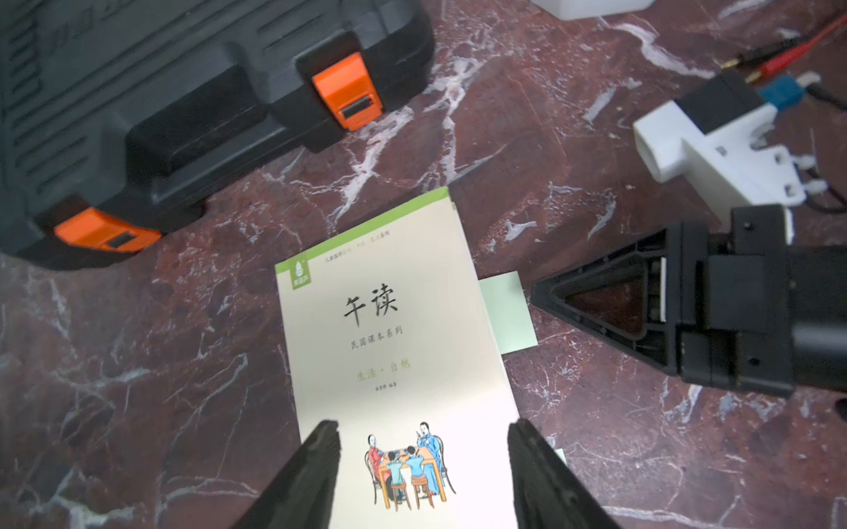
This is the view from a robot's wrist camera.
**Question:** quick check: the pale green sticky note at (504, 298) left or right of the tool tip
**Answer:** right

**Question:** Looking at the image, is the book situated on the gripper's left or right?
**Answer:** left

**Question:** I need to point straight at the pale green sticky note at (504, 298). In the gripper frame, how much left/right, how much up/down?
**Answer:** 6.1 centimetres to the right; 3.3 centimetres down

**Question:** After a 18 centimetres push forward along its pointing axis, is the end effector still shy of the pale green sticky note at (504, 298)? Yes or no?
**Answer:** no

